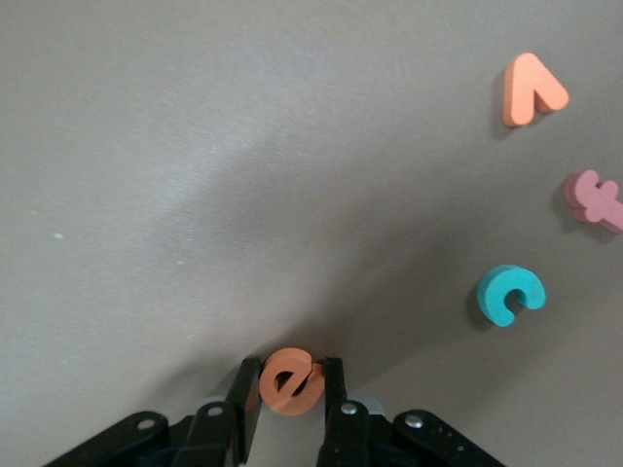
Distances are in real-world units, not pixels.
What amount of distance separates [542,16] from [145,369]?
21.0 cm

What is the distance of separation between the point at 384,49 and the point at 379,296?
0.316 feet

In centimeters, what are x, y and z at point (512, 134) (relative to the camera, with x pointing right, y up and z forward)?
(7.8, 4.1, 14.8)

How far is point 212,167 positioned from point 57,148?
0.194 feet

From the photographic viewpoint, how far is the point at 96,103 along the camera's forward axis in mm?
141

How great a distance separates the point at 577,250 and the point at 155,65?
0.602ft

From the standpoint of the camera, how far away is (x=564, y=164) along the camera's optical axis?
150 millimetres

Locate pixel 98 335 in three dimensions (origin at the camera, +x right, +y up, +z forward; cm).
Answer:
(-8.8, -4.0, 15.2)

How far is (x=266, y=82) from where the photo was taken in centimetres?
14.3

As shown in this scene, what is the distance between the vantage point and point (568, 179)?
15.0 cm

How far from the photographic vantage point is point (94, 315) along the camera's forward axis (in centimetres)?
15.1

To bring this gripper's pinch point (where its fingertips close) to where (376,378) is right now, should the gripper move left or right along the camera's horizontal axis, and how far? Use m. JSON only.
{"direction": "right", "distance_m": 0.036}

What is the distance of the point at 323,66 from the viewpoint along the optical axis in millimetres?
143

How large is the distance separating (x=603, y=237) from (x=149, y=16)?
0.653 feet

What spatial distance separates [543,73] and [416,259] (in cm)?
8.4

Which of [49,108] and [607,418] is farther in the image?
[607,418]

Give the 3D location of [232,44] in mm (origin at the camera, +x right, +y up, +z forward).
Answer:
(-31, 73, 141)

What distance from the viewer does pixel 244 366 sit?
152 mm

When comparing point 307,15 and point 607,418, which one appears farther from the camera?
point 607,418

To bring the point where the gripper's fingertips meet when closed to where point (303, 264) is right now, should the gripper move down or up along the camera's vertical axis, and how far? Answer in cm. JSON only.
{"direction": "up", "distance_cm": 5.2}

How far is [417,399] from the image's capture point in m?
0.16

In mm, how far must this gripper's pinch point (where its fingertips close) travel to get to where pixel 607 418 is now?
140

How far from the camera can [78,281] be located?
14.9cm

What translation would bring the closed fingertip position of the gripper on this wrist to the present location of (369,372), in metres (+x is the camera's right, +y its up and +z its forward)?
(0.033, 0.006, -0.006)
